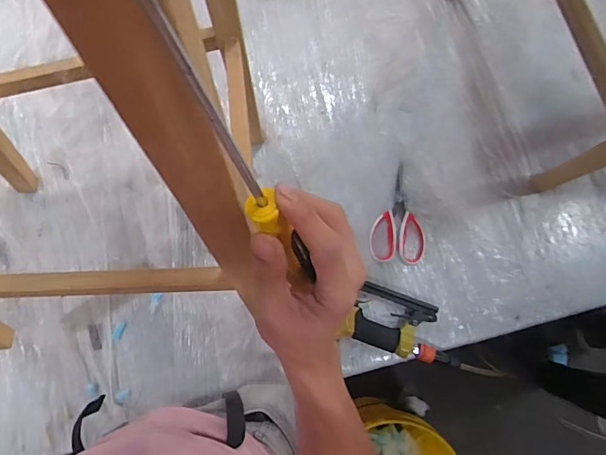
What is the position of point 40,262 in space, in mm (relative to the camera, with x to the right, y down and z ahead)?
(-464, 63, 776)

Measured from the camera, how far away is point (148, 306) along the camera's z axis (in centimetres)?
78.1

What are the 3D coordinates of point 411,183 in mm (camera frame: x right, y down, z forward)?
(201, -82, 834)

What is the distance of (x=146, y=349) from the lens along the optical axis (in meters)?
0.773

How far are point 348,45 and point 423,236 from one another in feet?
1.277

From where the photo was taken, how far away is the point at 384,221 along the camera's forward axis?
0.816m

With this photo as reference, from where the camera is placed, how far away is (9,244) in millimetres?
779

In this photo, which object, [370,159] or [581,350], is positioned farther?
[581,350]

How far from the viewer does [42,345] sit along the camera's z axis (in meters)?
0.761

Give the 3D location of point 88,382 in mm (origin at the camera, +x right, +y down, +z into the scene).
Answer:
(-370, 267, 758)

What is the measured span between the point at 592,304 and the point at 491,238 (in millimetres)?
225

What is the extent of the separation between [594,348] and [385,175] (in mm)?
1214

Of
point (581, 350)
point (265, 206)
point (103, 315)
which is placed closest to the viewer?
point (265, 206)

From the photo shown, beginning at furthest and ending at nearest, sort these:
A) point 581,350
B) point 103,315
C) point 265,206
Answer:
1. point 581,350
2. point 103,315
3. point 265,206

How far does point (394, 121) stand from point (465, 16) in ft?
0.861

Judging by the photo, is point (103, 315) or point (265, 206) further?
point (103, 315)

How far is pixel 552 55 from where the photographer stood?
0.809m

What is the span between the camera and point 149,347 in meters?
0.774

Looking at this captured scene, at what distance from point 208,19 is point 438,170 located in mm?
476

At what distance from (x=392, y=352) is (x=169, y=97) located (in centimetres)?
67.0

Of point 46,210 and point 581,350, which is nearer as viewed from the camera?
point 46,210

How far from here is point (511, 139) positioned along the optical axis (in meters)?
0.840

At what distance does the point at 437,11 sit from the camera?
2.843 feet
